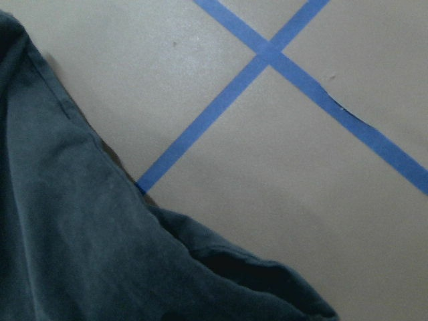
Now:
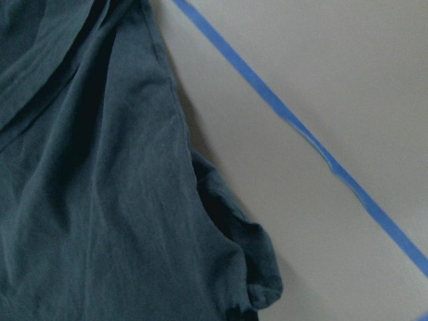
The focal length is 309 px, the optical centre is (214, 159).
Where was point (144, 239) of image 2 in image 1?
out of view
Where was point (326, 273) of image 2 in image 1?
out of view
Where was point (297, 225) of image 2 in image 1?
out of view
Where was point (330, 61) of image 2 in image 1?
out of view
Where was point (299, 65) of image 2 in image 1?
out of view
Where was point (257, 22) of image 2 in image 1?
out of view
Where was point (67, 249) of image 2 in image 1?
out of view
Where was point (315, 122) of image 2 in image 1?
out of view
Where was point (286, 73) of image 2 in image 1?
out of view
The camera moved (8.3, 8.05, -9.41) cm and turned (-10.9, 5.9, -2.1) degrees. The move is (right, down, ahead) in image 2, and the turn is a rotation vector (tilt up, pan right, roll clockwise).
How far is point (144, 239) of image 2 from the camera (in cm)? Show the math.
Match in image 1: out of view, so can't triangulate
Depth by eye ≈ 23.6 cm
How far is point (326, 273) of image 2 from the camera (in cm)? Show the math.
Match in image 1: out of view, so can't triangulate
Depth by eye ≈ 25.0 cm
